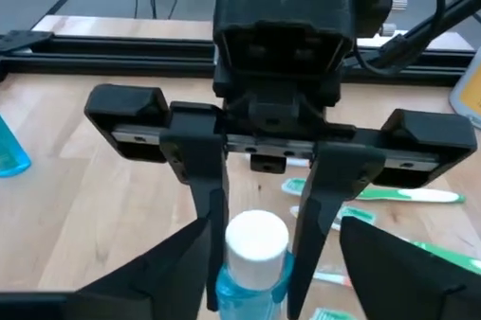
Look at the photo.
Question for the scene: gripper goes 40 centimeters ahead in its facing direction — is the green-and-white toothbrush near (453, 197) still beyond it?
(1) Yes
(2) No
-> (2)
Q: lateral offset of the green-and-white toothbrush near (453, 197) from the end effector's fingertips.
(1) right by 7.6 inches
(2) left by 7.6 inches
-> (1)
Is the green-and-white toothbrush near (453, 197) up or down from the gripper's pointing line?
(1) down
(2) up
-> (1)
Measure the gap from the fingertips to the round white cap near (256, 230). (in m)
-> 0.007 meters
